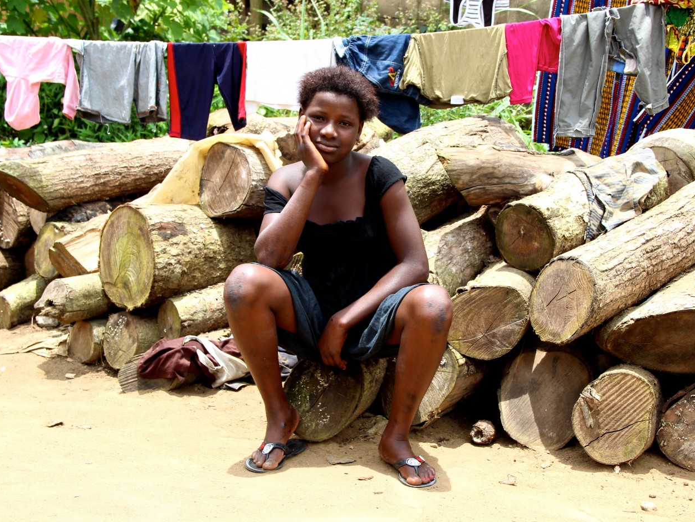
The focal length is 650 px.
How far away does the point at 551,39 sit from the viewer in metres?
4.63

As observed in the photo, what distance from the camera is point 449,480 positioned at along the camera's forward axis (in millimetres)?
2657

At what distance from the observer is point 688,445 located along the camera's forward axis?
9.17 ft

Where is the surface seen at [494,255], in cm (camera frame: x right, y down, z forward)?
(87, -3, 386)

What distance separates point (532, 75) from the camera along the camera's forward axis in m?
4.70

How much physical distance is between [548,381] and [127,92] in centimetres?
425

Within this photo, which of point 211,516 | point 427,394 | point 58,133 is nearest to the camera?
point 211,516

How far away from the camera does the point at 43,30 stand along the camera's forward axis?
26.6 ft

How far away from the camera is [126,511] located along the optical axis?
2186mm

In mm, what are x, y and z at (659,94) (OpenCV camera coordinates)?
(2113, -1125, 4420)

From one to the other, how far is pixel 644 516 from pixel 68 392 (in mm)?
3221

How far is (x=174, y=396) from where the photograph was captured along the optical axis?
3833 mm

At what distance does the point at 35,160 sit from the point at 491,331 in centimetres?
376

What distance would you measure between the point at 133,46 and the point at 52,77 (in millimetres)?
730

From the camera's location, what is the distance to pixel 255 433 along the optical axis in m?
3.25

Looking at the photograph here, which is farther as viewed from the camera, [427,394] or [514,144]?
[514,144]

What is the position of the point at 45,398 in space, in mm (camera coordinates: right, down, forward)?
(-1780, 809, 3857)

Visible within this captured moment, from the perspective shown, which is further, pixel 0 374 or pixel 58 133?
pixel 58 133

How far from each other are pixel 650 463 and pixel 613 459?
192 mm

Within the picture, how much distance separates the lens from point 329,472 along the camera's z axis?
2.71 m

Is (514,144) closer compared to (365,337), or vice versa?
(365,337)

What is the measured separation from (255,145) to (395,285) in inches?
73.8

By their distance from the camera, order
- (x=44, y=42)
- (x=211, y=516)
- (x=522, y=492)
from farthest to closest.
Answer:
(x=44, y=42)
(x=522, y=492)
(x=211, y=516)
